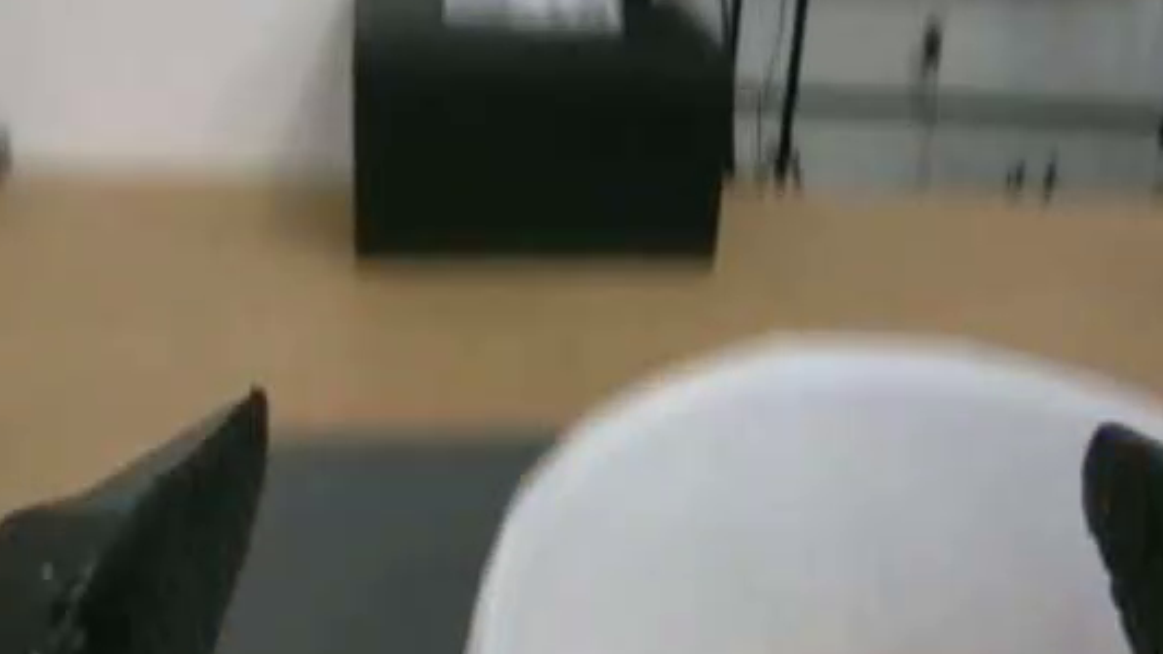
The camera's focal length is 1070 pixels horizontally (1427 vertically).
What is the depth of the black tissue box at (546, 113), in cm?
56.9
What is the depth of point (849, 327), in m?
0.579
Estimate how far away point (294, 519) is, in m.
0.404
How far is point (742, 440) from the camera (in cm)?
29.0
